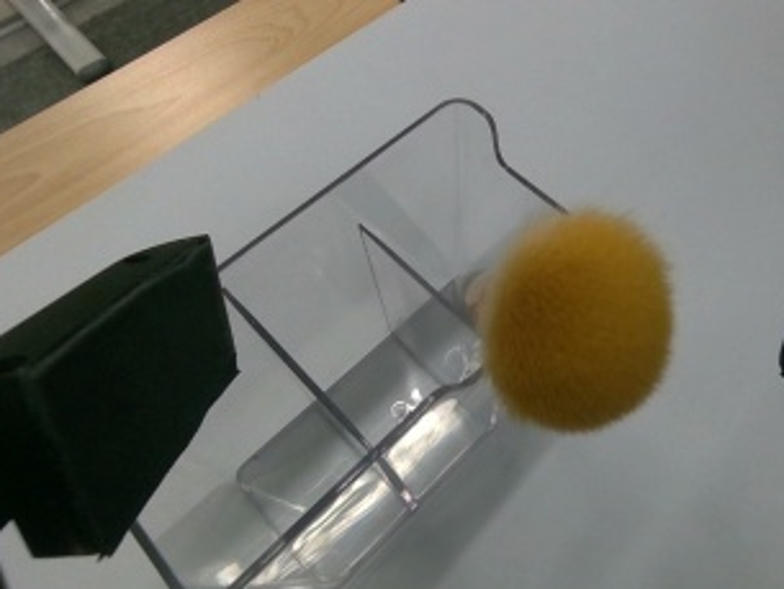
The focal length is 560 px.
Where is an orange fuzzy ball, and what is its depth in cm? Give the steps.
Location: (577, 307)
Endpoints: (483, 333), (669, 310)
Size in pixels = √((669 - 483)² + (333 - 310)²) = 187 px
Real size ≈ 2.6 cm
Depth = focal length × real size / size in pixels = 560 × 2.6 / 187 = 7.8 cm
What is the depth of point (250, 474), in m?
0.21
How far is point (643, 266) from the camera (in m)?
0.07
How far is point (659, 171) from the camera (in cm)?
27.7
